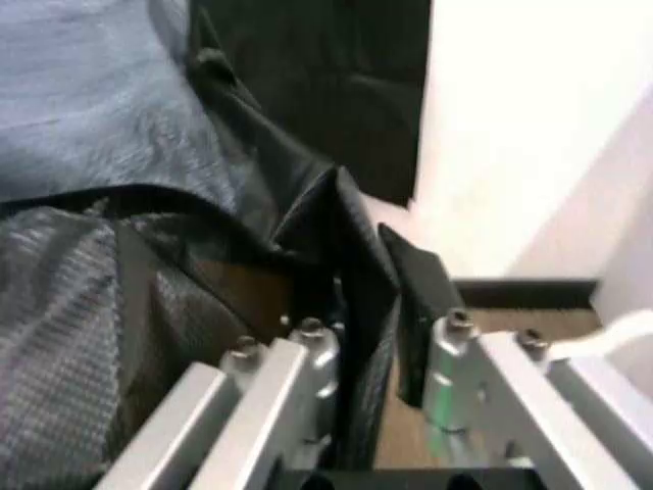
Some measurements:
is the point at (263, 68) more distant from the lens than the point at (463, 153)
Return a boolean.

False

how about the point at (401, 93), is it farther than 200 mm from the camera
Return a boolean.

True

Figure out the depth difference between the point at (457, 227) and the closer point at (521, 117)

by 93 mm

